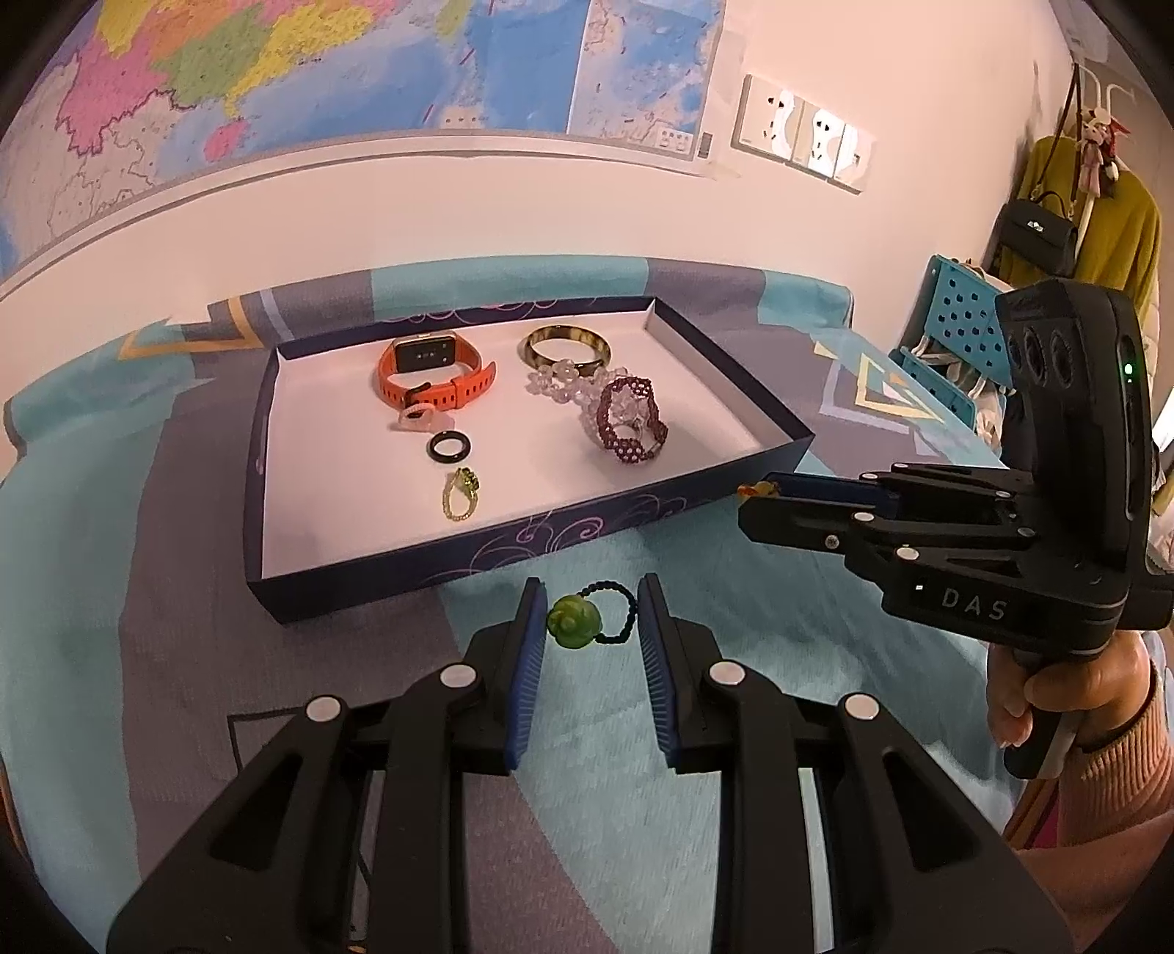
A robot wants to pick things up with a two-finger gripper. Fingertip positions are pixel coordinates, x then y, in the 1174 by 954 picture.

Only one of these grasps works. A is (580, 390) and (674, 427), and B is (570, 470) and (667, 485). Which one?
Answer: A

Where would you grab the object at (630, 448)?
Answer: [[580, 407], [634, 423]]

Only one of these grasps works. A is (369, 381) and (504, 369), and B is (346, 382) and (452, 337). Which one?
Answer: A

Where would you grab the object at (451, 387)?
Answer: [[368, 408], [489, 360]]

